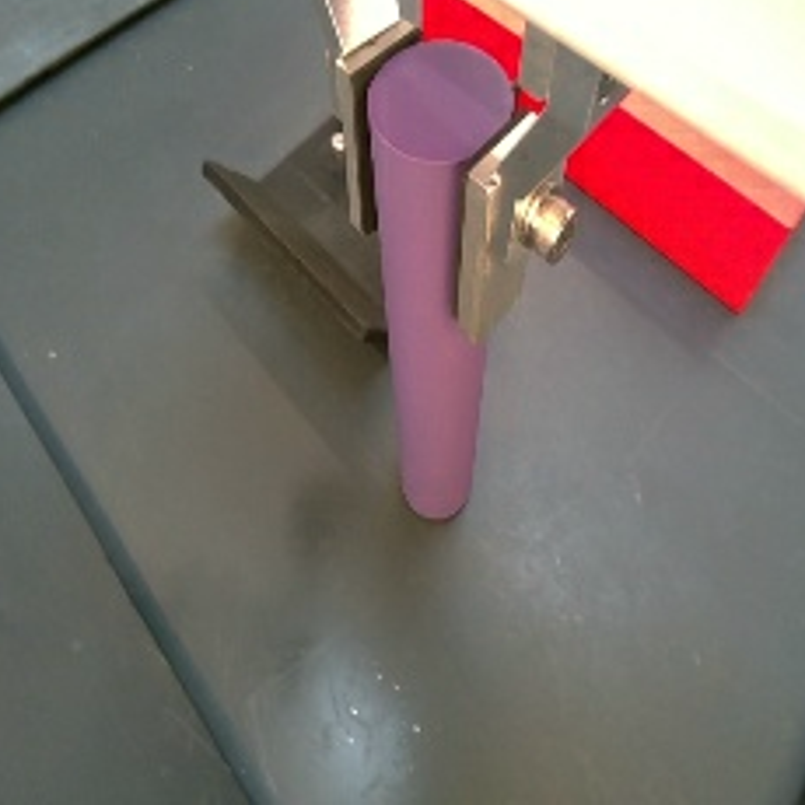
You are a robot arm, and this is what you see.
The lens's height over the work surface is 23.0cm.
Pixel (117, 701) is 2.5cm above the work surface.
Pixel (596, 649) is 0.0cm above the work surface.
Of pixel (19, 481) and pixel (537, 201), pixel (537, 201) is higher.
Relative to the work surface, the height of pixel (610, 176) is 1.7cm.
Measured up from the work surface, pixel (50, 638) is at 3.2cm.
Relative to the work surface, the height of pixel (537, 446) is 0.0cm.
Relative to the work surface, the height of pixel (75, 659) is 2.9cm.
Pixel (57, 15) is 1.9cm above the work surface.
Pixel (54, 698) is 3.6cm above the work surface.
